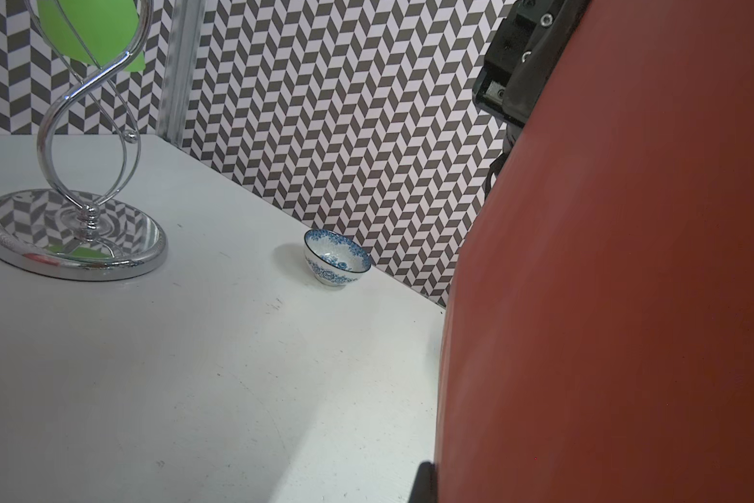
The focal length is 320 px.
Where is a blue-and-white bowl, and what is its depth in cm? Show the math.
Location: (334, 267)
Edges: (307, 231), (355, 279)
Size in pixels = sqrt((355 - 307)^2 + (279 - 231)^2) = 68 px
Actual size: about 12.1 cm
Distance = focal length * actual size / size in pixels = 320 * 12.1 / 68 = 56.9 cm
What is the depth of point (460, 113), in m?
0.65
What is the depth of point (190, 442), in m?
0.28
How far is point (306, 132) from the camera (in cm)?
69.7
